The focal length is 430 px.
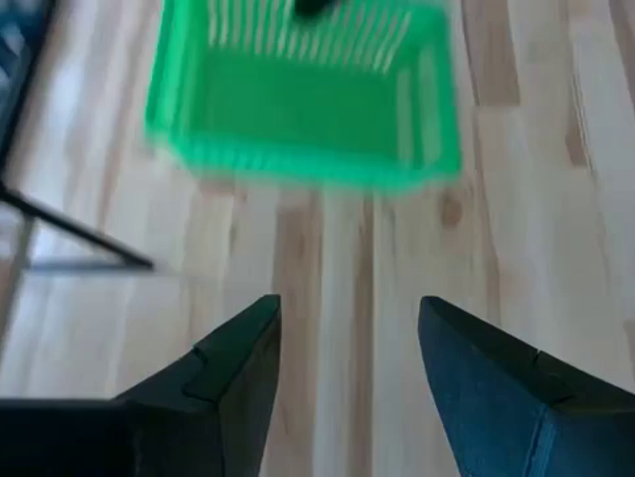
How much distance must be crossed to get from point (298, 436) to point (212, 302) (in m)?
0.135

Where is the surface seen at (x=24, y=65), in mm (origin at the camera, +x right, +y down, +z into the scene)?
(-358, -211, 521)

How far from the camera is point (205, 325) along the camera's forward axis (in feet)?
1.231

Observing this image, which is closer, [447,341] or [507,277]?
[447,341]

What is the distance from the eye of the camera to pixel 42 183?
0.466 m

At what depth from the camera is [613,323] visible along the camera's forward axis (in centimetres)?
31.6

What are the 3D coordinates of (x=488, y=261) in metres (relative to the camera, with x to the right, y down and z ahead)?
(0.140, 0.019, 0.349)

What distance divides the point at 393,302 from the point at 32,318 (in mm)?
343

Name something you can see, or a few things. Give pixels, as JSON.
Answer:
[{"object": "green basket", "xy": [304, 98]}]

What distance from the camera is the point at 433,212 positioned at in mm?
372

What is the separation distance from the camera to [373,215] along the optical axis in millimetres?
382

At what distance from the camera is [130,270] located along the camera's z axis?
408mm

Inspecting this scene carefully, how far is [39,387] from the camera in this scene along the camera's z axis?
1.258ft

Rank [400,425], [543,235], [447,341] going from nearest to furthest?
[447,341], [400,425], [543,235]

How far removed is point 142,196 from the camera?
43.6cm

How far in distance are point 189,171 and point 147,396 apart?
402mm

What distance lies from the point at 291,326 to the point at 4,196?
219mm

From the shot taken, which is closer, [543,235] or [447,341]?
[447,341]
